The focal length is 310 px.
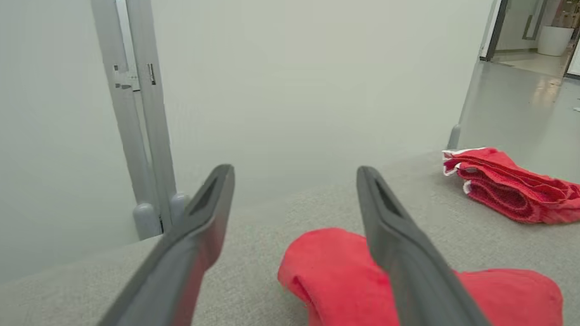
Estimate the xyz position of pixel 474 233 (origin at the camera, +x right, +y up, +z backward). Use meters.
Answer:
(0.216, -0.082, -0.364)

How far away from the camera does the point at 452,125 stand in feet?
3.476

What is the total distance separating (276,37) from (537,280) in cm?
54.3

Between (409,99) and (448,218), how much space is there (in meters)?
0.579

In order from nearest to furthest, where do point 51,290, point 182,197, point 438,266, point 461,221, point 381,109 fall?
1. point 438,266
2. point 51,290
3. point 461,221
4. point 182,197
5. point 381,109

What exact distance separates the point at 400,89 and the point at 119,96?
2.269ft

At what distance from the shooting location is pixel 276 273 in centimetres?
29.0

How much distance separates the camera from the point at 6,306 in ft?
0.805

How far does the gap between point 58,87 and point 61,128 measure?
0.065 metres

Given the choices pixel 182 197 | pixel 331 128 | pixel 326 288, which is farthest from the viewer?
pixel 331 128

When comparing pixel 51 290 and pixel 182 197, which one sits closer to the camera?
pixel 51 290

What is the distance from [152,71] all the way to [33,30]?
164 millimetres

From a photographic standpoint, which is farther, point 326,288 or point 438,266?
point 326,288

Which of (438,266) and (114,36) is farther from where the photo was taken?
(114,36)

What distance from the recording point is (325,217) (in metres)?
0.381

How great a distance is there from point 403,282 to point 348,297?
12.0 cm

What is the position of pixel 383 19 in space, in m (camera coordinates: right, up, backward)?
(0.220, 0.338, -0.725)

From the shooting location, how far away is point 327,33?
2.163 ft

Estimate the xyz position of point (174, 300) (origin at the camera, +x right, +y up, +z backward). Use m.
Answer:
(-0.024, -0.029, -0.064)

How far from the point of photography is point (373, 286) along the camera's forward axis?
19.1 cm

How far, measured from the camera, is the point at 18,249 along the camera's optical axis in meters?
0.507

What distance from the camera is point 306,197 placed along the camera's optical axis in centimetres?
42.9

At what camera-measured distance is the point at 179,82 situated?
1.778ft
